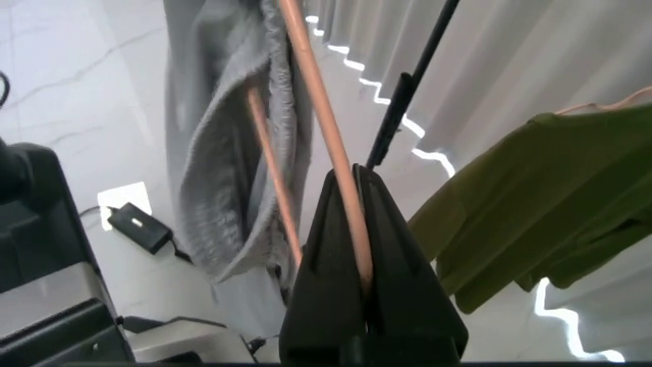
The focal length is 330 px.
[INFO] depth of point (492, 119): 127.8cm
[INFO] farther of point (603, 65) and point (454, 77): point (454, 77)
[INFO] point (58, 332) z distance from camera: 34.3cm
[INFO] sensor-to-point (46, 154) distance: 46.5cm
[INFO] point (490, 101) distance from lens: 126.6cm
[INFO] sensor-to-point (628, 37) distance: 83.8cm
